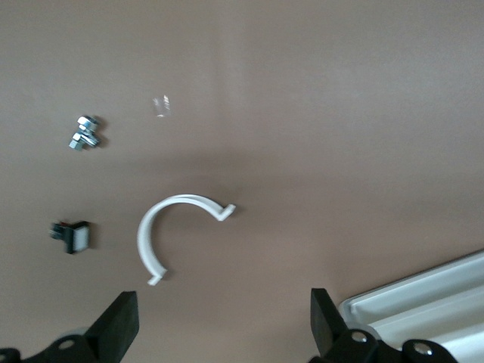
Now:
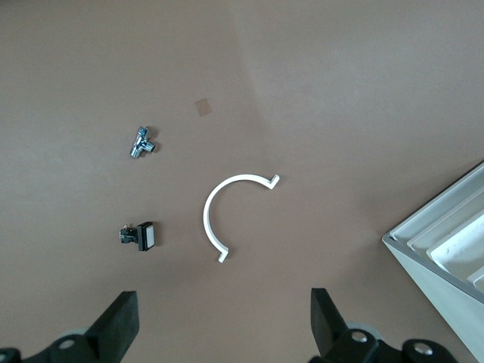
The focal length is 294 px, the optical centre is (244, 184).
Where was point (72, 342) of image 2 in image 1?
on the gripper
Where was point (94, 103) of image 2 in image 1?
[40, 76]
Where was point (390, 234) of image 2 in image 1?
[352, 302]
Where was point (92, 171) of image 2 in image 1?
[31, 153]
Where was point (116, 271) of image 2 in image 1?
[45, 264]
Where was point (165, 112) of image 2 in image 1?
[117, 103]
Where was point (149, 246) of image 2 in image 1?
[78, 249]
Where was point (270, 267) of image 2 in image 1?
[207, 301]
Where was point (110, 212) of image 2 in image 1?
[45, 201]
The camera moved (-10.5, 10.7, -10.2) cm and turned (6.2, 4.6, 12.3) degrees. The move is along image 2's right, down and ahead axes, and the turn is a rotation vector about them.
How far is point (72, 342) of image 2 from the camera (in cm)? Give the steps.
Match in image 1: it moves with the camera, so can't triangulate
Depth by eye ≈ 10.4 cm
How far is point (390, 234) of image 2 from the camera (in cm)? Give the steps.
Match in image 1: (352, 302)
Lens distortion: small
With the camera's turn undone = (352, 302) rotated by (-6.2, -4.6, -12.3) degrees = (356, 312)
Shift in y = 312 − 234 = 78 px
Pixels from centre = 312 − 184 = 128 px
Depth = (focal length × move down − pixels from centre × move ahead) ÷ shift = (294 × 10.7 − 128 × (-10.2)) ÷ 78 = (3145.8 − (-1305.6)) ÷ 78 = 4451.4 ÷ 78 = 57.1 cm
